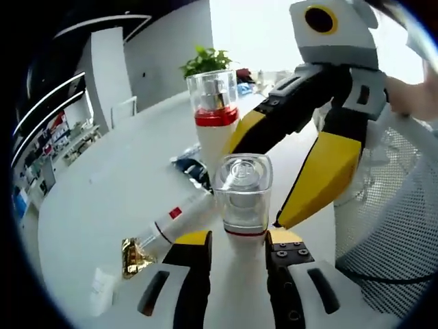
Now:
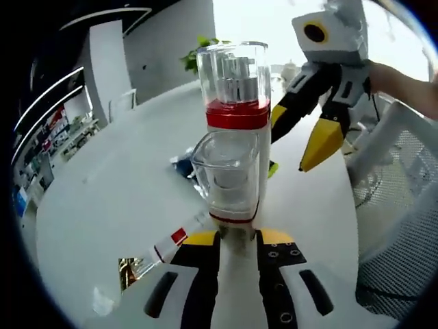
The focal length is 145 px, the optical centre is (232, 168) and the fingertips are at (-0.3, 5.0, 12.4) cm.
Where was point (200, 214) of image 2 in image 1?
[193, 197]
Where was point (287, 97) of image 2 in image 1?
[268, 101]
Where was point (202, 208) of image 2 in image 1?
[195, 194]
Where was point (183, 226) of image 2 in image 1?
[179, 205]
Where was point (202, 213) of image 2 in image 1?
[194, 196]
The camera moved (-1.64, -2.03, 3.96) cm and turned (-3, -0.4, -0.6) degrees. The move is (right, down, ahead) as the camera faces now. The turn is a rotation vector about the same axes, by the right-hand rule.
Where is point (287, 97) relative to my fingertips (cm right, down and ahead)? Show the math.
In image 1: (268, 101)
Lens distortion: too large to triangulate
Depth by eye: about 13.9 cm
Right of the camera: about 6.0 cm
Down from the camera: about -7.8 cm
Offset = (right, down, depth) - fingertips = (6.0, -7.8, 13.9) - (-0.3, 5.0, 12.4) = (6.3, -12.8, 1.5) cm
Would the fingertips close on that exact spot? no
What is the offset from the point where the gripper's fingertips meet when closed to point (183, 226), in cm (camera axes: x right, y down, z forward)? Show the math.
In image 1: (179, 205)
Lens distortion: too large to triangulate
Depth by eye: about 13.0 cm
Right of the camera: about -4.9 cm
Down from the camera: about 5.7 cm
Offset = (right, down, depth) - fingertips = (-4.9, 5.7, 13.0) - (-0.3, 5.0, 12.4) = (-4.6, 0.7, 0.6) cm
Would the fingertips close on that exact spot? maybe
